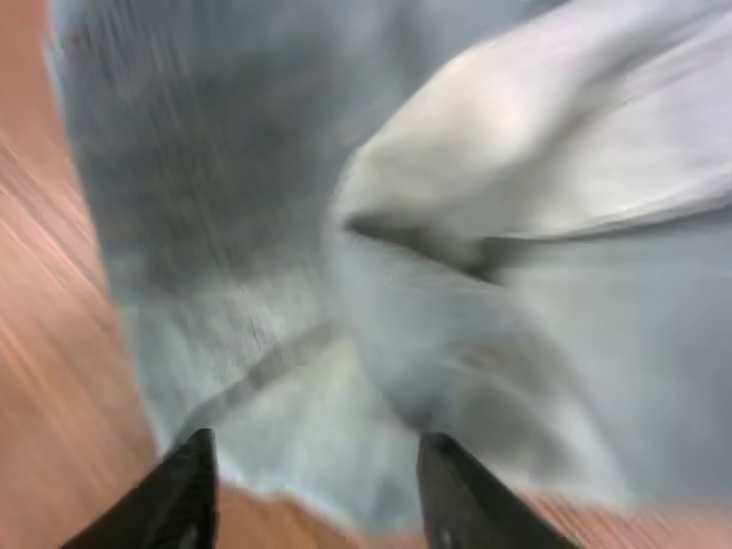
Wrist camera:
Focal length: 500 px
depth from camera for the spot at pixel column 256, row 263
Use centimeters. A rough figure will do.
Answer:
Around 19 cm.
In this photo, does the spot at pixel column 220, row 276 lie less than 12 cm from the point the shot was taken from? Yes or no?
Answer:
No.
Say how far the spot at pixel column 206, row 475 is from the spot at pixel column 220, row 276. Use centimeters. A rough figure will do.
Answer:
Around 12 cm.
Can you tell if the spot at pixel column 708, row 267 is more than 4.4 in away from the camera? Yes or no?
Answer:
Yes.
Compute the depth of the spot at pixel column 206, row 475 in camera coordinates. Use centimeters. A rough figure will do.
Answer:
Around 8 cm.
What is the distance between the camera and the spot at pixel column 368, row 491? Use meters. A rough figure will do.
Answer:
Around 0.17 m.
